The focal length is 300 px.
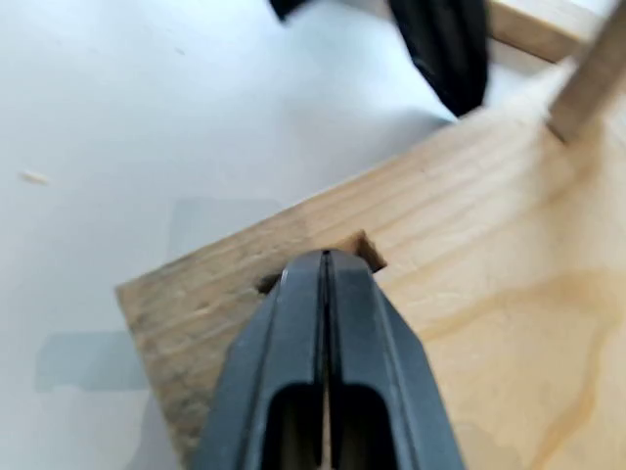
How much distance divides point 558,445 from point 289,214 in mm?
110

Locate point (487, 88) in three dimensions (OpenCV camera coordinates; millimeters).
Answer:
(82, -77, 143)

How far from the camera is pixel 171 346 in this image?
8.7cm

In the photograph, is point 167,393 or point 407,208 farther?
point 407,208

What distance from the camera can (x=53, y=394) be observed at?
9.1 centimetres

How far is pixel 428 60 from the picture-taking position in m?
0.138

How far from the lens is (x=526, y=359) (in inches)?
3.69

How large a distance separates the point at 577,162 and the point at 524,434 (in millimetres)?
106

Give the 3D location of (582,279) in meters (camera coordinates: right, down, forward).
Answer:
(0.095, 0.011, 0.106)

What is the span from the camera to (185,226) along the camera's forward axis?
0.118 metres

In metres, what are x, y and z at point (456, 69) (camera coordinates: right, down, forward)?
(0.064, -0.083, 0.138)

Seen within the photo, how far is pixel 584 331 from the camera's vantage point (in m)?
0.100

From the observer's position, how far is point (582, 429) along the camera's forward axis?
0.089m

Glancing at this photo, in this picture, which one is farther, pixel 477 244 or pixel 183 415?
pixel 477 244

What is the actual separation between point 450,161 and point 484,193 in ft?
0.058

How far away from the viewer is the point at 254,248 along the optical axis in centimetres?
9.9

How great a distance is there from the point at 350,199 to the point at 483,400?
76 millimetres

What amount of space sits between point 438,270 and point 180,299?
0.278ft

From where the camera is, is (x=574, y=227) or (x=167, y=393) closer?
(x=167, y=393)

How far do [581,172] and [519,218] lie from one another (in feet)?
0.127

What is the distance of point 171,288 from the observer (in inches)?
3.65
